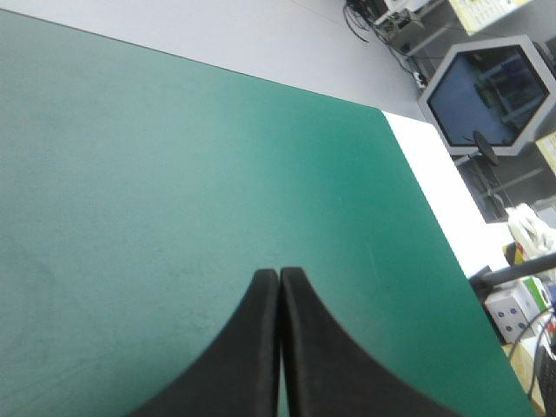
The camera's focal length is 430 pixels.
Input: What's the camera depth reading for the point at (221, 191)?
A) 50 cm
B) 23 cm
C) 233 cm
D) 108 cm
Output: A
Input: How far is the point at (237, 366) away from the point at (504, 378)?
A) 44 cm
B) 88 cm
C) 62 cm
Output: B
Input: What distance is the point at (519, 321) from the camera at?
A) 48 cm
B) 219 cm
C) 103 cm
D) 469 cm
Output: C
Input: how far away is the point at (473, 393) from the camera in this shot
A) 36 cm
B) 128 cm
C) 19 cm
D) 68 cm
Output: D
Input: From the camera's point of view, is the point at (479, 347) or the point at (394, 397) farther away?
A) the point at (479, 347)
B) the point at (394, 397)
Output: A
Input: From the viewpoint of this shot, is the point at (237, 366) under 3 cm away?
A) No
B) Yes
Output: A
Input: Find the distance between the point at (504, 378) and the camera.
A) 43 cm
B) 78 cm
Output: B
